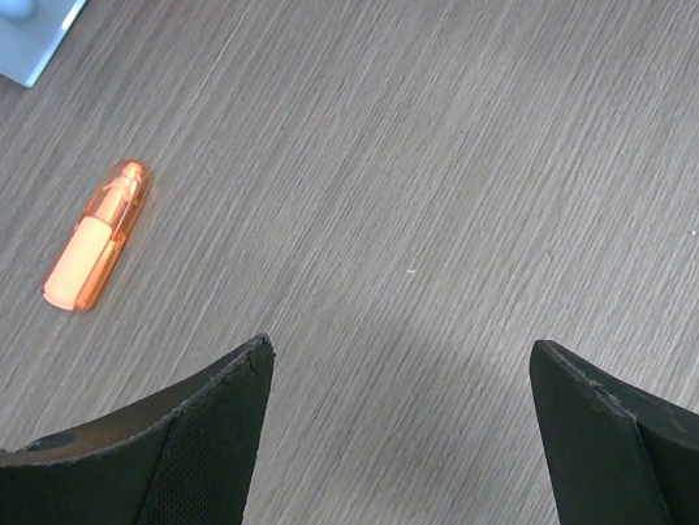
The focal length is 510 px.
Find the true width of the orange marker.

Around 2.5 centimeters

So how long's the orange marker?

Around 8.4 centimeters

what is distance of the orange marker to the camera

Around 26.1 centimeters

